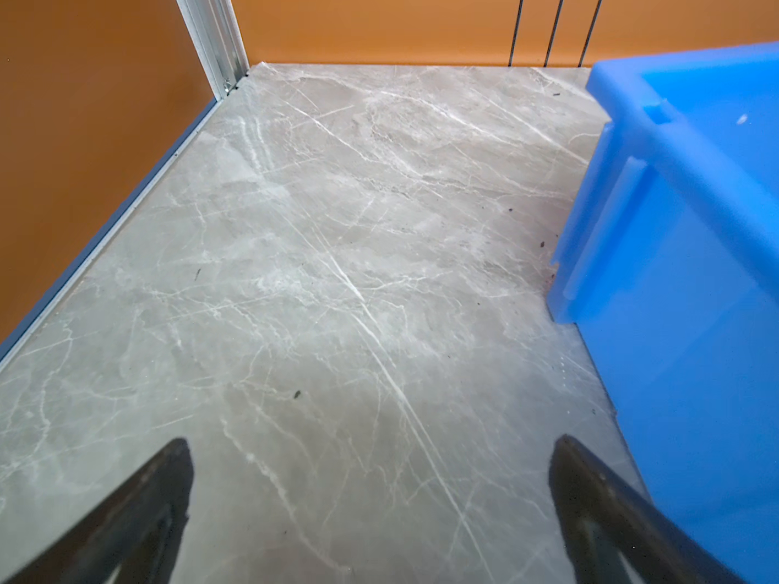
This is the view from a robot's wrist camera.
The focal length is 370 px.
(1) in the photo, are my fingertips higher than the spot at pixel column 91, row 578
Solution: yes
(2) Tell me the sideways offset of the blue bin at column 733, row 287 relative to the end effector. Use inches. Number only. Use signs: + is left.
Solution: -3.8
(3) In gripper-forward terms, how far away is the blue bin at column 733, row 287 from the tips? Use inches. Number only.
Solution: 0.9
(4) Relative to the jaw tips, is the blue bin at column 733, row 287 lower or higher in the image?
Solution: higher
